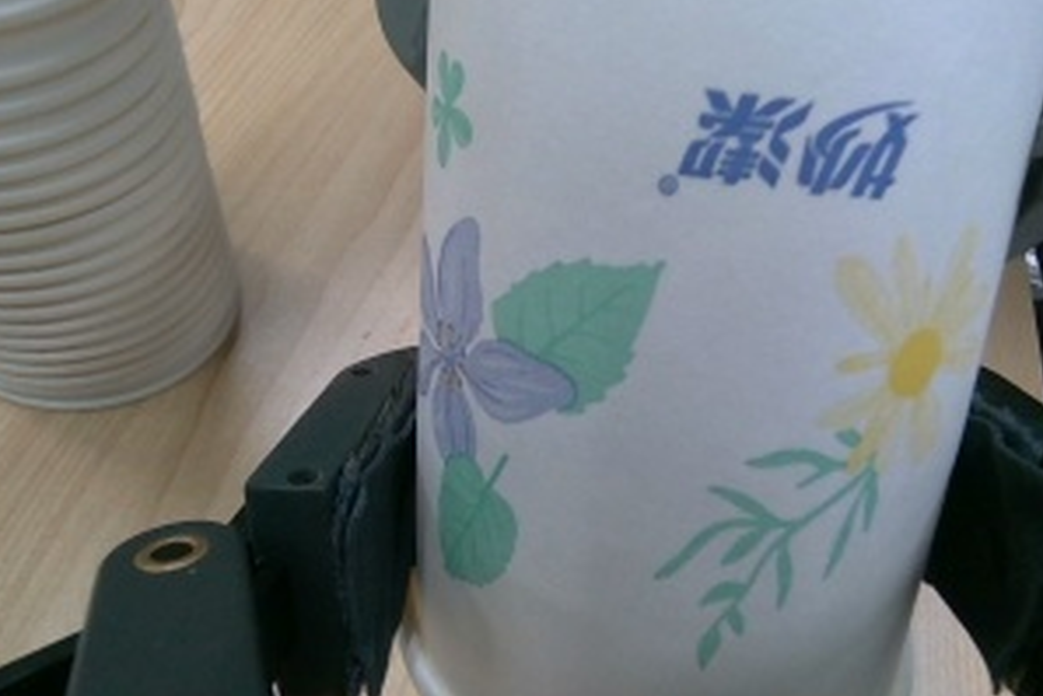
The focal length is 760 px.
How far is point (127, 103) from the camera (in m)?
0.14
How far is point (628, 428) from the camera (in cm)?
6.4
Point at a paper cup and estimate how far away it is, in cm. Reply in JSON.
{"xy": [726, 145], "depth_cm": 5.5}
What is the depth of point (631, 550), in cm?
6.8
